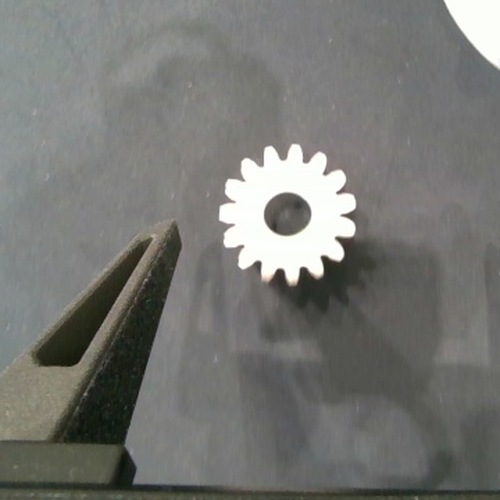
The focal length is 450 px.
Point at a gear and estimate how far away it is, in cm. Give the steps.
Location: (286, 252)
Opposite edges: (287, 152), (287, 284)
Span in pixels = 284 − 152 = 132 px
Actual span ≈ 4.1 cm
Distance from the camera = focal length × actual span ÷ span in pixels = 450 × 4.1 ÷ 132 = 14.0 cm
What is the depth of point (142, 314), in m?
0.10
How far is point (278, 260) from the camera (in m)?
0.14
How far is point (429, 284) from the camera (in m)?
0.16
